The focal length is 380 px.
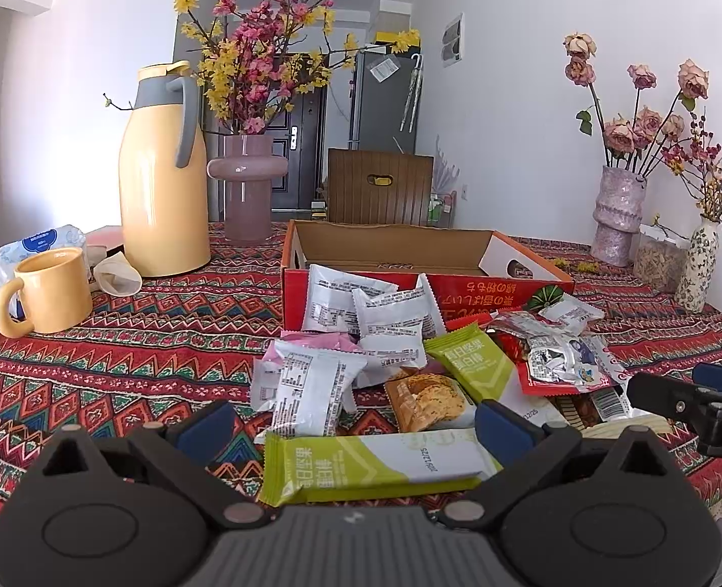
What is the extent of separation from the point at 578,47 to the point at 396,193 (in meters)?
0.874

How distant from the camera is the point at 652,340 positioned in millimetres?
411

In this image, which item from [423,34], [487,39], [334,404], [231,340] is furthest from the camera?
[423,34]

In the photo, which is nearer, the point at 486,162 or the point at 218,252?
the point at 218,252

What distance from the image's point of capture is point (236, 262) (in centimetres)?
56.2

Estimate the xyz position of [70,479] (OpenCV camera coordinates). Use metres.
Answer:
(-0.059, 0.037, 0.052)

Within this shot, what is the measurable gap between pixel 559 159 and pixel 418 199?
567 mm

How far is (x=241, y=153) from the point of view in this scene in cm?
60.0

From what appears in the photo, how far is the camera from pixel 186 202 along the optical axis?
474mm

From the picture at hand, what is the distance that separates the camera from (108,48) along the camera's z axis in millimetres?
1899

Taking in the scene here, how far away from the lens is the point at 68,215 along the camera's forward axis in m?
2.317

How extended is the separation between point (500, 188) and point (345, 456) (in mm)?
1715

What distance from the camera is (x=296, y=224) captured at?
0.541m

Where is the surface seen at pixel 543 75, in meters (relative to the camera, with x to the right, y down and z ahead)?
(0.738, -0.890, 1.216)

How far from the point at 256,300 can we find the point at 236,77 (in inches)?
13.48

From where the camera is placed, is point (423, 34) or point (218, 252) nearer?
point (218, 252)

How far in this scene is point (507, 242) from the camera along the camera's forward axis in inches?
21.29

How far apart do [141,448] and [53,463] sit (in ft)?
0.079

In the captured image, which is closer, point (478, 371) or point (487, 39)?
point (478, 371)

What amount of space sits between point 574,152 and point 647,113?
57.3 cm

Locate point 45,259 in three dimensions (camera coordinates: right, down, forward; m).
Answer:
(-0.393, -0.048, 0.348)

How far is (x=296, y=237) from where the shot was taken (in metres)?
0.511

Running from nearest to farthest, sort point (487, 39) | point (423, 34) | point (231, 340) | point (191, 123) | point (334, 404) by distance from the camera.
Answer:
point (334, 404), point (231, 340), point (191, 123), point (487, 39), point (423, 34)
